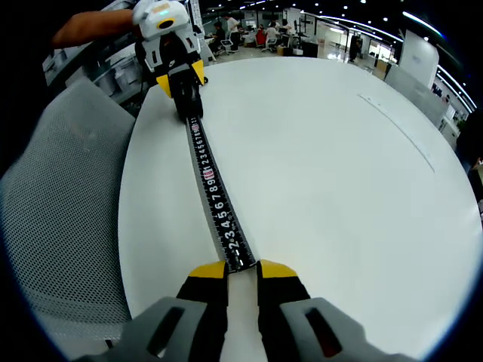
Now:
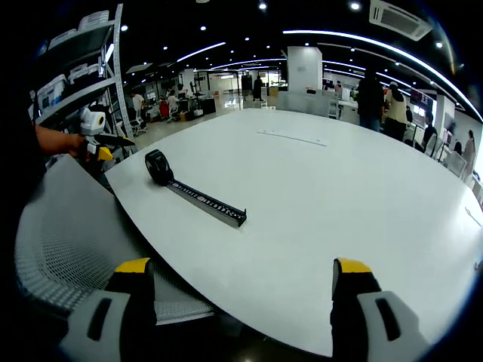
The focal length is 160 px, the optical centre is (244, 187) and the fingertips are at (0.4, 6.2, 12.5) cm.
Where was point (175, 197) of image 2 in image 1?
[184, 149]
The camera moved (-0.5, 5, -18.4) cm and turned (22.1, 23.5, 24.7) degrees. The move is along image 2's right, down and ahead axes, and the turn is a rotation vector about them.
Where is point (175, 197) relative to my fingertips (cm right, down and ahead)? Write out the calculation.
In image 1: (184, 149)
Lens distortion: small
With the camera's turn undone = (184, 149) rotated by (-22.1, -23.5, -24.7) degrees = (88, 265)
Disparity in x = 88 − 175 = -87 px
Pixels from centre = 88 − 244 = -156 px
Depth = (focal length × move right − pixels from centre × move ahead) ÷ disparity = (160 × (-0.5) − (-156) × (-18.4)) ÷ (-87) = (-80 − 2870.4) ÷ (-87) = -2950.4 ÷ (-87) = 33.9 cm
Right of the camera ≈ -15.7 cm
Down from the camera ≈ 2.5 cm
From the fingertips = (right, down, depth) − fingertips = (-15.7, 2.5, 33.9) − (0.4, 6.2, 12.5) = (-16.1, -3.7, 21.4) cm
Between the fingers? no
